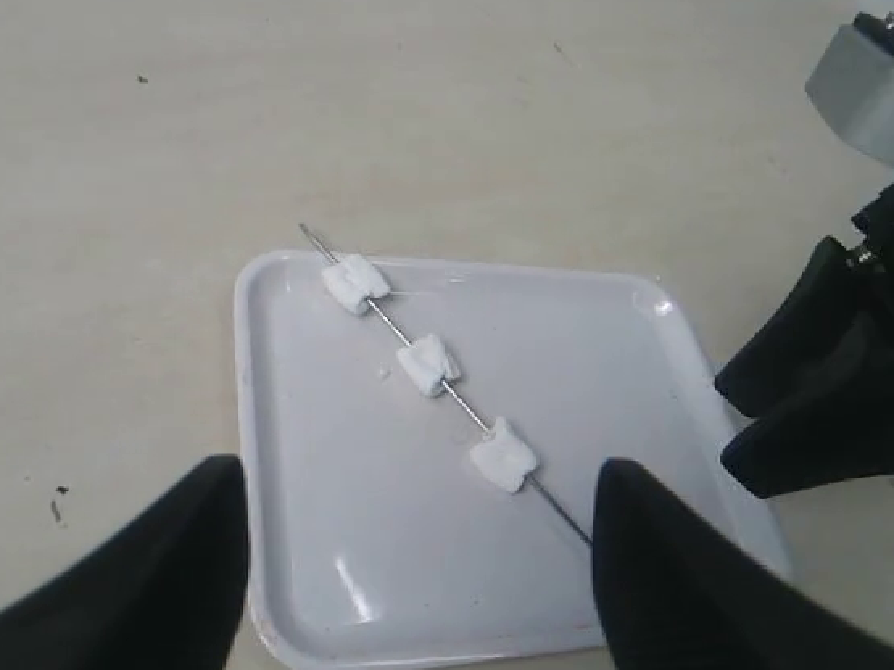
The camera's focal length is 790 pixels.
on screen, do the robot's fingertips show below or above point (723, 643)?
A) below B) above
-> B
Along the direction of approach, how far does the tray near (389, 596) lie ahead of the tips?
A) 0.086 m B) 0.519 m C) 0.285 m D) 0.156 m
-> D
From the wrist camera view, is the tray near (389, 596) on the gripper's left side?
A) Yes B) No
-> A
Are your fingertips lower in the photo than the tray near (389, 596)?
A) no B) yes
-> A
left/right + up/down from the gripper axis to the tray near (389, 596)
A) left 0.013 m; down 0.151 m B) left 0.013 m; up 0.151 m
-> A
